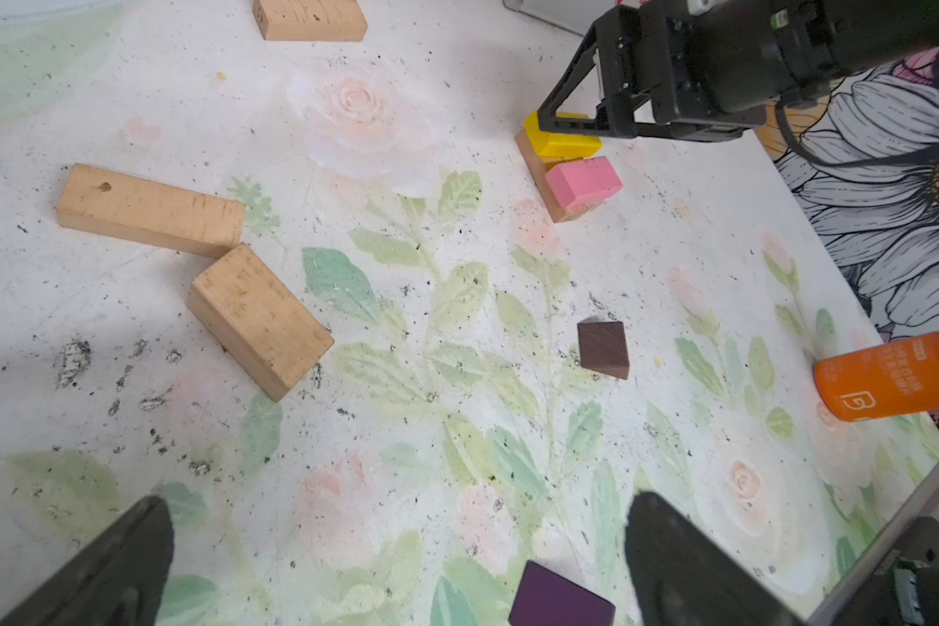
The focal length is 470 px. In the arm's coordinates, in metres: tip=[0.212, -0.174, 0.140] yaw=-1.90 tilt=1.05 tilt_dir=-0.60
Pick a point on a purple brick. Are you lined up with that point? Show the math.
Purple brick: at (559, 622)
Spot straight below the gripper: (268, 541)
Offset right in the picture ≈ 0.134 m
Offset up in the picture ≈ -0.031 m
Picture right, in the arm's axes = (cos(yaw), sin(yaw)) = (cos(-1.90), sin(-1.90)) = (-0.323, -0.946)
Picture up, in the arm's axes = (-sin(yaw), cos(yaw)) = (0.946, -0.323)
Move = offset right × picture right + offset up × picture up = 0.134 × (-0.323, -0.946) + (-0.031) × (0.946, -0.323) = (-0.073, -0.117) m
Goal = tip + move = (0.212, -0.174) + (-0.073, -0.117) = (0.139, -0.291) m
Distance to move = √((-0.073)² + (-0.117)²) = 0.138 m
Lined up (within 0.02 m)? 0.138 ≥ 0.02, so no
